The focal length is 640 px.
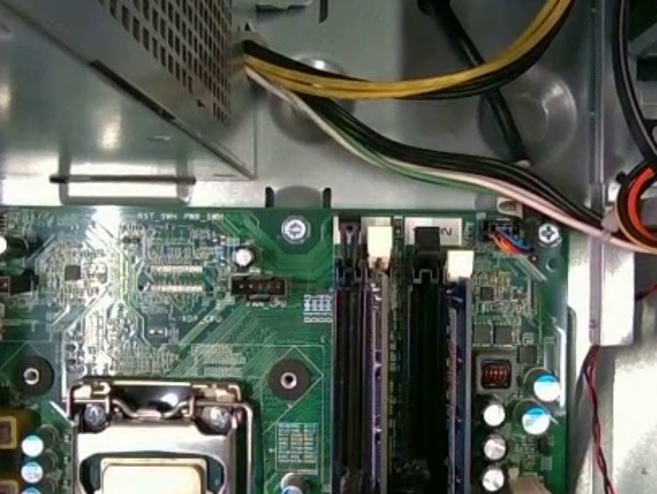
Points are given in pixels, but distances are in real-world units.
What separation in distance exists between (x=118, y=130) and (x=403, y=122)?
10.0 centimetres

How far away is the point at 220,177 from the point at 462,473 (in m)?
0.11

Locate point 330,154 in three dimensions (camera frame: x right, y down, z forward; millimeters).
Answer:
(1, -28, 193)

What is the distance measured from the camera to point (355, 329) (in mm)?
172

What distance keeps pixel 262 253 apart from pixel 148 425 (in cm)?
5.8

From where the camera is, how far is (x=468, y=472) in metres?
0.17

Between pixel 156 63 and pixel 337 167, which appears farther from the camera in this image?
pixel 337 167

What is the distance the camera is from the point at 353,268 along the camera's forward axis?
173 millimetres

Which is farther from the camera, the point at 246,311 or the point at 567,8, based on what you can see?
the point at 246,311

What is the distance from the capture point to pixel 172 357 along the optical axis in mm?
186

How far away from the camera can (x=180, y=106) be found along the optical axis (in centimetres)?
11.1

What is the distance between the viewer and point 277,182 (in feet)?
0.64

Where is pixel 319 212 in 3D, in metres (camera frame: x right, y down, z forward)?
(-0.003, -0.010, 0.185)

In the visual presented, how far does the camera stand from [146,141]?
12.9cm

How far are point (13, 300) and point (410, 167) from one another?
12.1 centimetres

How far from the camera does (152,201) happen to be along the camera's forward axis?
0.19 metres

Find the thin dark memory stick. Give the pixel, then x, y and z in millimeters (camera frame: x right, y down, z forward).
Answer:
[377,402], at (13, 41, 168)

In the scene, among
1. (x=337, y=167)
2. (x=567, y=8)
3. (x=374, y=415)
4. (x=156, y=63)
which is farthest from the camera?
(x=337, y=167)
